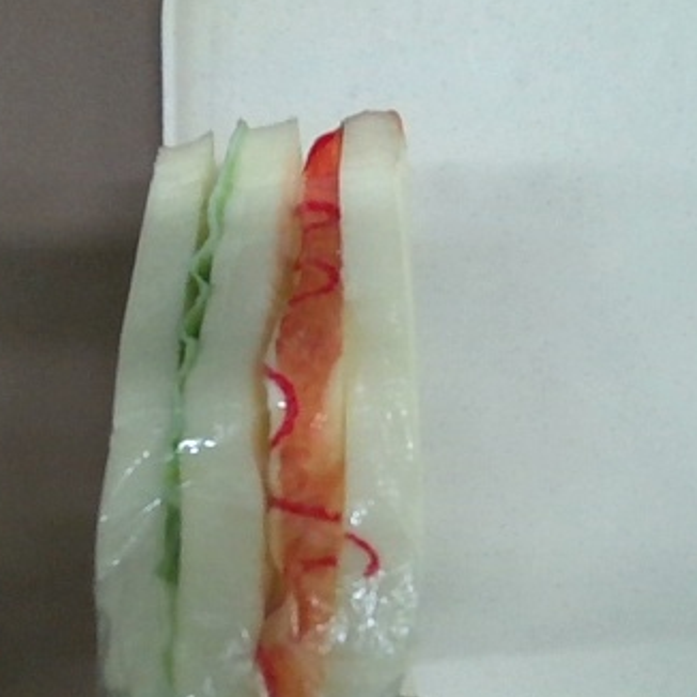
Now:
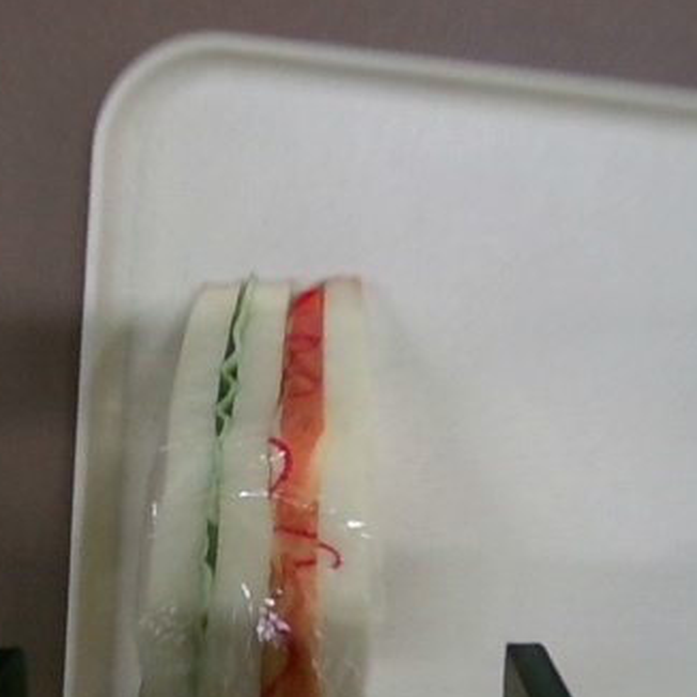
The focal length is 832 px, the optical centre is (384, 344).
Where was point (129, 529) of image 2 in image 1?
hidden
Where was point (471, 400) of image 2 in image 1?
[581, 279]
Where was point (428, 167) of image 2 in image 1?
[530, 21]
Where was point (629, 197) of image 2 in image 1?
out of view
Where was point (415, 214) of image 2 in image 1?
[517, 76]
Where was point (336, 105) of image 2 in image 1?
out of view
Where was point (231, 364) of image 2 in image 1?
moved
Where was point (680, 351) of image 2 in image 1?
out of view
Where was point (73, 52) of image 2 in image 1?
out of view
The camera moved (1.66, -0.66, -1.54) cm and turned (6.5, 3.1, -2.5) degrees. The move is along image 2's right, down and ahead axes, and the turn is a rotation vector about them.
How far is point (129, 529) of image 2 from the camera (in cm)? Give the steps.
In image 1: hidden, so can't triangulate
Depth by eye ≈ 24.4 cm
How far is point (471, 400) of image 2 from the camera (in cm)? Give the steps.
In image 1: (581, 279)
Lens distortion: small
Without the rotation = (581, 279) rotated by (-6.5, -3.1, 2.5) degrees = (534, 381)
Disparity in x = 534 - 471 = 63 px
Pixels from centre = 534 - 384 = 150 px
Depth = (focal length × move right - pixels from centre × move ahead) / disparity = (832 × 1.66 - 150 × (-1.54)) / 63 = (1381.12 - (-231)) / 63 = 1612.12 / 63 = 25.6 cm
